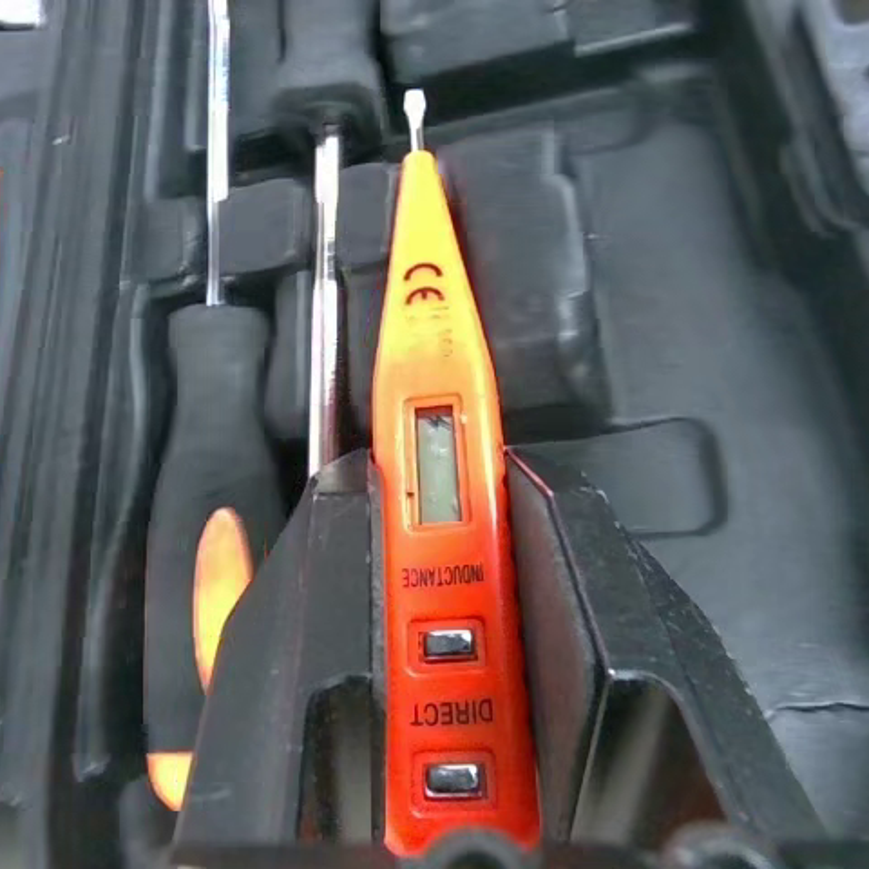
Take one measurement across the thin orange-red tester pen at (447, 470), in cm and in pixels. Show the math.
Physical size ≈ 1.6 cm
Opposite edges: (379, 473), (504, 469)
Size in pixels = √((504 - 379)² + (473 - 469)²) = 125 px
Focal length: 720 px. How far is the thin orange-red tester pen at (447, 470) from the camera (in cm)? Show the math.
Distance from the camera = focal length · physical size / size in pixels = 720 · 1.6 / 125 = 9.2 cm
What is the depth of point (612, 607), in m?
0.07
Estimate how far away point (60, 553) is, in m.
0.11
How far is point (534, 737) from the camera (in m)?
0.08
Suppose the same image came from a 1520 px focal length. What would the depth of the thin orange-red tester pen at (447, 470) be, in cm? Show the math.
Distance from the camera = focal length · physical size / size in pixels = 1520 · 1.6 / 125 = 19.5 cm
